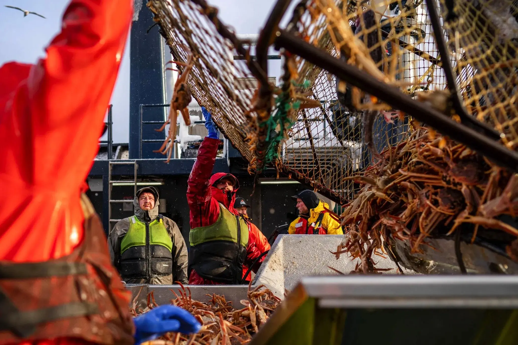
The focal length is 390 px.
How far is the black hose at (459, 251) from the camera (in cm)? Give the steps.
Endpoints: (456, 229), (463, 274)
True size ≈ 15.0 cm
Apparent size = √((463 − 456)² + (274 − 229)²) = 46 px
Depth = focal length × true size ÷ apparent size = 390 × 15.0 ÷ 46 = 127.2 cm
